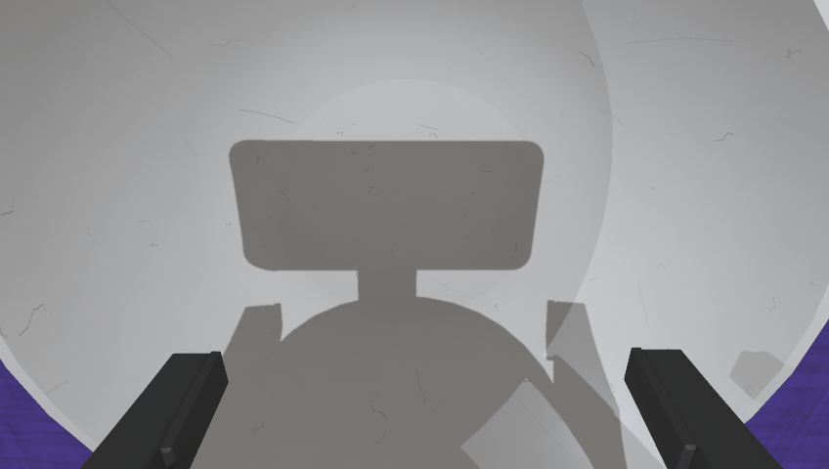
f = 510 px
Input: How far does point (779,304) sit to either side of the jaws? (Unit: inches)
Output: 2.9 inches to the right
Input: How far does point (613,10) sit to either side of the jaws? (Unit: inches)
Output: 1.4 inches to the right
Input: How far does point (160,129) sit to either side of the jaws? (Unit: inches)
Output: 2.3 inches to the left
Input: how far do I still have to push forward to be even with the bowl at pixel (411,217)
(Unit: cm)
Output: about 5.3 centimetres
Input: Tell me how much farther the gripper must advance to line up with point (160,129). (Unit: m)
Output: about 0.038 metres
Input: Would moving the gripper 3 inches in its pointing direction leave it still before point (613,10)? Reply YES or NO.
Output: NO
